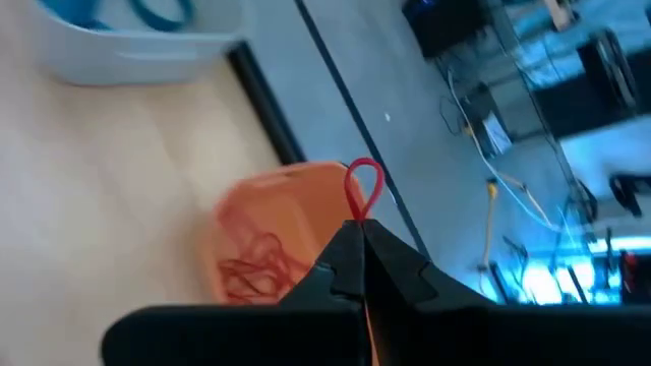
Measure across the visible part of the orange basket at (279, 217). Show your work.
Real size ≈ 14.0 cm
Opposite edges: (213, 297), (323, 163)
Size in the image = √((323 - 213)² + (297 - 163)²) = 173 px
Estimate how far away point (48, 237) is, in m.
0.216
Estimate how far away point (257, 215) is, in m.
0.318
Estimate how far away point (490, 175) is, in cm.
282.2
